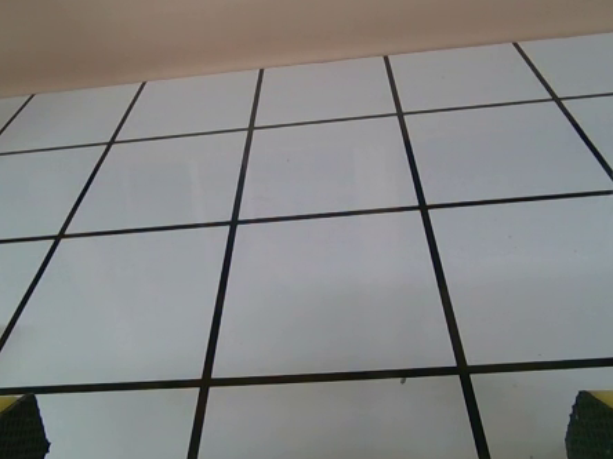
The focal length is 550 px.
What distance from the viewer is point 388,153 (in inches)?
12.82

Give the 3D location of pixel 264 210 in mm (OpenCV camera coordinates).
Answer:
(-23, -11, 298)

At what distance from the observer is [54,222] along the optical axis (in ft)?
1.020

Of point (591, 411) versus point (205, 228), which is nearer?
point (591, 411)

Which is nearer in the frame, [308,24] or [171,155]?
[171,155]

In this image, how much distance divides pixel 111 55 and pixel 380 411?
40.4cm

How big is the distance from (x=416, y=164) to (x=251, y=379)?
0.532ft

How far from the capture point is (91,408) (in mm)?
212

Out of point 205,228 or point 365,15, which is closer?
point 205,228

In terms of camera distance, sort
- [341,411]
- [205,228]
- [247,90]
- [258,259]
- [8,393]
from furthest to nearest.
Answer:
1. [247,90]
2. [205,228]
3. [258,259]
4. [8,393]
5. [341,411]

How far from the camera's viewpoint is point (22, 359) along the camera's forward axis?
0.771ft

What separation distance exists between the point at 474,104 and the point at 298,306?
202mm

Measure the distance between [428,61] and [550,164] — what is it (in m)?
0.155

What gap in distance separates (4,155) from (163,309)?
220mm

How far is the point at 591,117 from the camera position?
1.086 feet

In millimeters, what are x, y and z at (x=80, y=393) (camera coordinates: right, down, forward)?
(-91, 66, 218)

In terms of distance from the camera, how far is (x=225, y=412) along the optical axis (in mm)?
204

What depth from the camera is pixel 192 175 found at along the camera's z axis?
33.3 centimetres

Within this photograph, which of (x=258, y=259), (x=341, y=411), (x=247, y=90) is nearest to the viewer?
(x=341, y=411)

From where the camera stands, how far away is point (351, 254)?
26.3 centimetres

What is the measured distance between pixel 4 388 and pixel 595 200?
286 mm

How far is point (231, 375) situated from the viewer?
0.217 meters

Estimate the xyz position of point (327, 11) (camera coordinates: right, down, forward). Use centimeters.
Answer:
(1.8, -18.0, 44.8)
